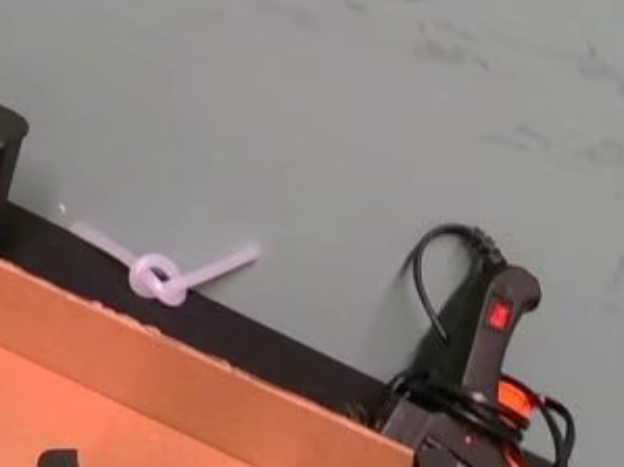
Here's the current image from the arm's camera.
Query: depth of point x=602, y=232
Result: 36.4 centimeters.
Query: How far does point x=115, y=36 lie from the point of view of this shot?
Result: 36.9 centimeters.
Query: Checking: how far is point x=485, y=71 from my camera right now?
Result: 34.5 centimeters.
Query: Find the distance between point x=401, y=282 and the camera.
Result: 39.0 centimeters.
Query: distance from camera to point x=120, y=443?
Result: 31.3 centimeters.
